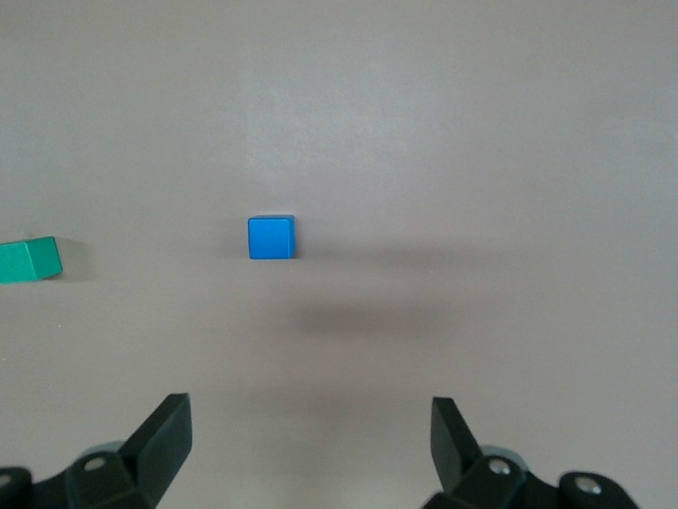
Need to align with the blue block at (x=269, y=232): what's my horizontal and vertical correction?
7.2 centimeters left, 4.9 centimeters up
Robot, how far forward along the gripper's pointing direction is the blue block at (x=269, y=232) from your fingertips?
~33.6 centimeters
